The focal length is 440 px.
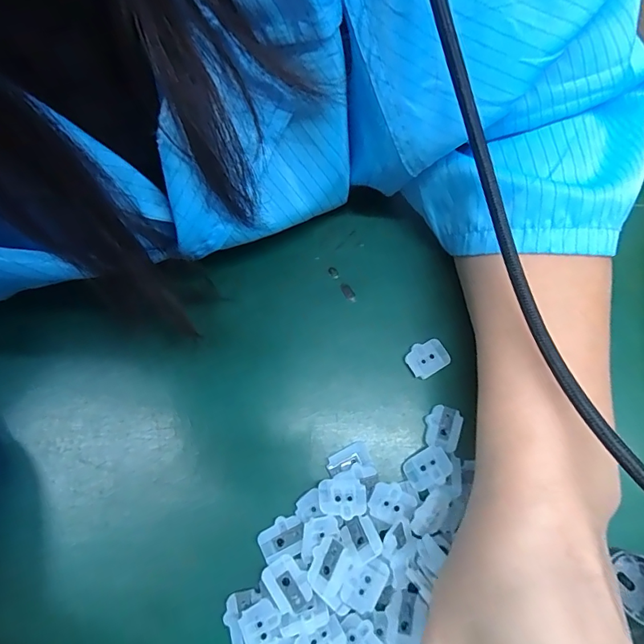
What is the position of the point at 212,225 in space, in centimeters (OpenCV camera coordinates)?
(-4.8, -4.3, 19.6)

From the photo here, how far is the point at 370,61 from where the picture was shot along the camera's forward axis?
6.86 inches

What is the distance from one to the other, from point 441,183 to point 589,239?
2.73 inches

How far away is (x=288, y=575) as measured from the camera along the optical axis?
7.65 inches

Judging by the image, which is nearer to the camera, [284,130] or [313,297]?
[284,130]

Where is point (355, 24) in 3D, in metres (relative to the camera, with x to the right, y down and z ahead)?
(0.013, -0.113, 0.168)

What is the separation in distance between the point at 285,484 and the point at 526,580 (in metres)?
0.11

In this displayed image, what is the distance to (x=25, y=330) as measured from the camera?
0.739 ft

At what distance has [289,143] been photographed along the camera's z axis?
20.0 centimetres

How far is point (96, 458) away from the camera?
214 millimetres

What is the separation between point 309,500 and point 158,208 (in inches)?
5.84

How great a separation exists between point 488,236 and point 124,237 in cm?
16.1

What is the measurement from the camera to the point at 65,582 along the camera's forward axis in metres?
0.20

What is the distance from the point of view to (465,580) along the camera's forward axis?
15.4 centimetres

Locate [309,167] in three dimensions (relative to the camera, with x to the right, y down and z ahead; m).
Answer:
(-0.006, -0.072, 0.208)

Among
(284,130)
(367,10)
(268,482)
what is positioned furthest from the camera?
(268,482)

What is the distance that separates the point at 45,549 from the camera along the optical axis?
204 mm

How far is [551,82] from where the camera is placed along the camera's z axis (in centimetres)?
18.8

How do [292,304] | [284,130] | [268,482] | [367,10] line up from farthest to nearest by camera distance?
[292,304], [268,482], [284,130], [367,10]

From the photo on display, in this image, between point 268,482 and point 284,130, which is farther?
point 268,482

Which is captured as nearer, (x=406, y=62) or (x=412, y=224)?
(x=406, y=62)

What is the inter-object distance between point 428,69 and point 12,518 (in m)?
0.27

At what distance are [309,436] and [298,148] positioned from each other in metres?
0.14
